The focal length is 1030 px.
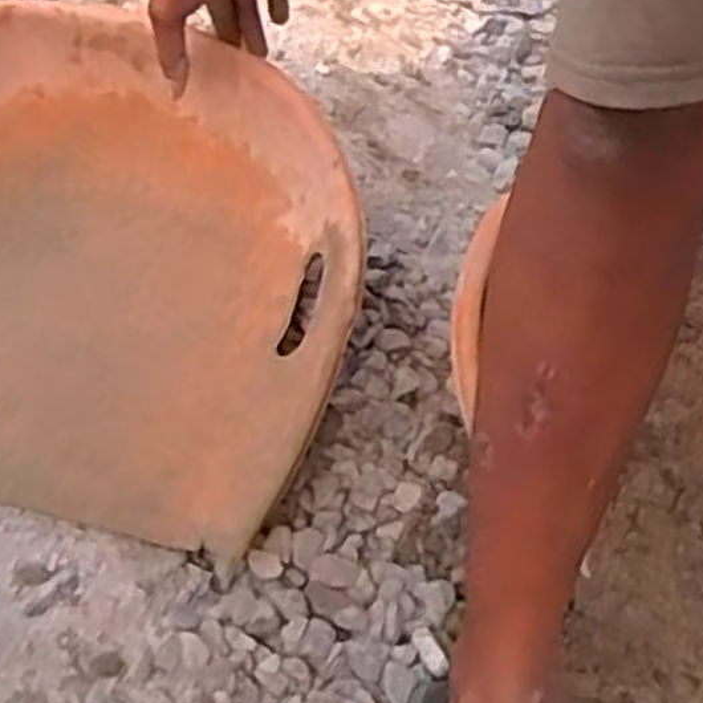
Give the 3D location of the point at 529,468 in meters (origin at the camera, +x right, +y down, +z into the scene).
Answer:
(0.085, 0.054, 0.490)

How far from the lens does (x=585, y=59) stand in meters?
0.381

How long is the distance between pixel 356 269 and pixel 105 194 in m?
0.243

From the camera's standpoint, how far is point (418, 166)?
0.990 m

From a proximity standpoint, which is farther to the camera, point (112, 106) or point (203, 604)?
point (112, 106)

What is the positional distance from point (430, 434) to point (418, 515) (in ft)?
0.222

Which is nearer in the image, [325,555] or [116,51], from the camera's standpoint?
[325,555]

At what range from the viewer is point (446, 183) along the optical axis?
3.245 ft

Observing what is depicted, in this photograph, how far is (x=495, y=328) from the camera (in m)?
0.476

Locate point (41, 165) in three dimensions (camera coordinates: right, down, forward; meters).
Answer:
(-0.248, -0.151, 0.818)

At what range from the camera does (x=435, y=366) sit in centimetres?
85.1

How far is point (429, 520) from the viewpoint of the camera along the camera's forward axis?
78.0cm

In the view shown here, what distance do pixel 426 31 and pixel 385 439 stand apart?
0.542 m

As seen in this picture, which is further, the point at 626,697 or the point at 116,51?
the point at 116,51

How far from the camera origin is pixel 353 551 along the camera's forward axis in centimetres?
73.6

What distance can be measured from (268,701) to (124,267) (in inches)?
13.34

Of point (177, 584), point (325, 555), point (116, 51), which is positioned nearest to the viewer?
point (177, 584)

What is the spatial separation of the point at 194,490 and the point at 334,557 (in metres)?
0.119

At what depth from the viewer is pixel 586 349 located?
0.447 meters

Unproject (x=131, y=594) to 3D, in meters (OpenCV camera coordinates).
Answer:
(-0.131, 0.143, 0.635)

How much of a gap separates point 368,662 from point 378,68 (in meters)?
0.632

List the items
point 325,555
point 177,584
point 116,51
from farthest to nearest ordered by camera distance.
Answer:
point 116,51, point 325,555, point 177,584

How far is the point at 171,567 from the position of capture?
2.162 feet
